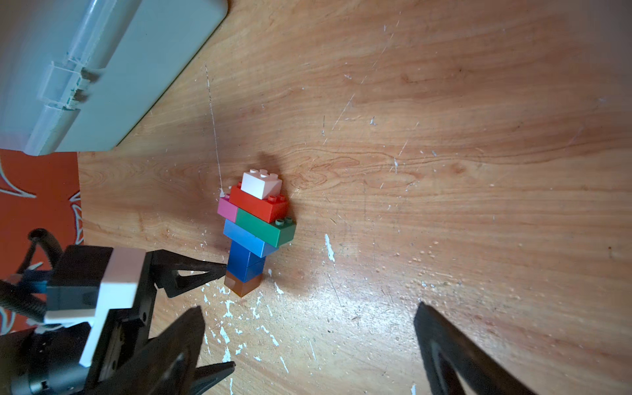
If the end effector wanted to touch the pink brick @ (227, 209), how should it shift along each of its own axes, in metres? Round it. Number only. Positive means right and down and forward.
[-0.10, 0.05, 0.16]

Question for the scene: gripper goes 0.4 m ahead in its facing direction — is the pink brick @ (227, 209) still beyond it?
no

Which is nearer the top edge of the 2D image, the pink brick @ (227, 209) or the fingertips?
the pink brick @ (227, 209)

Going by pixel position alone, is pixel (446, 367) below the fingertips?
yes

